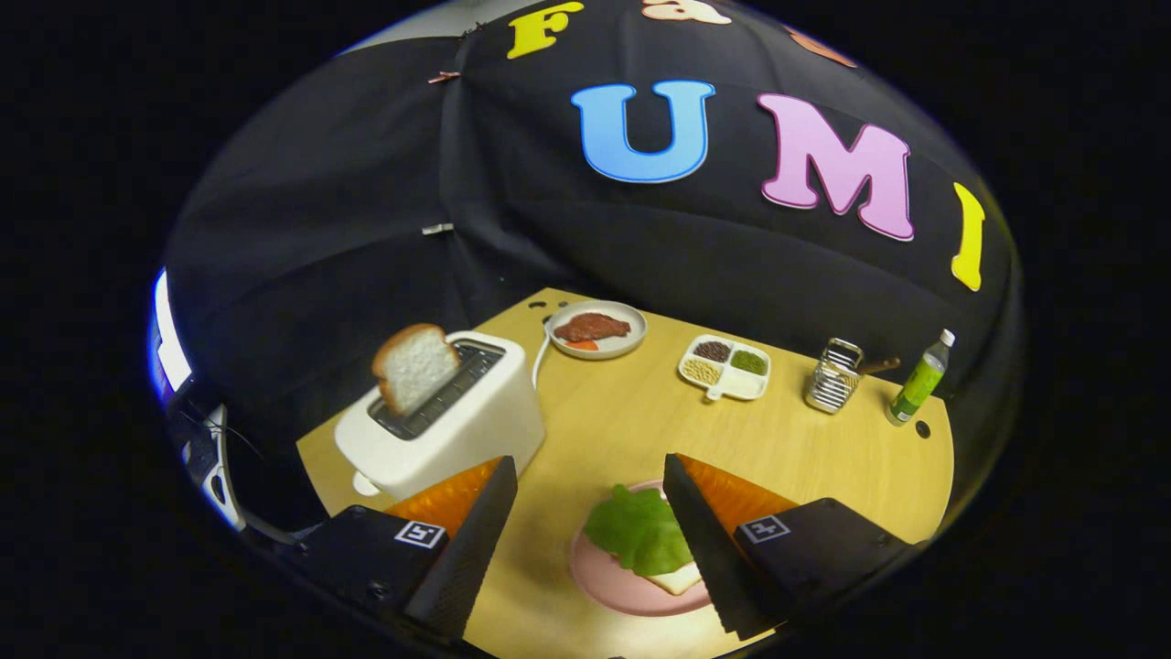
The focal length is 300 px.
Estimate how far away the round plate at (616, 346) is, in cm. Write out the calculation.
Actual size ≈ 21.3 cm
Edges: (545, 329), (646, 329)
Size in pixels = 646 - 545 = 101 px
Depth = focal length × actual size / size in pixels = 300 × 21.3 / 101 = 63.3 cm
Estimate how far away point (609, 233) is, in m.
0.692
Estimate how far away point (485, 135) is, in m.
0.655
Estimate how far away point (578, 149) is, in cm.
58.5
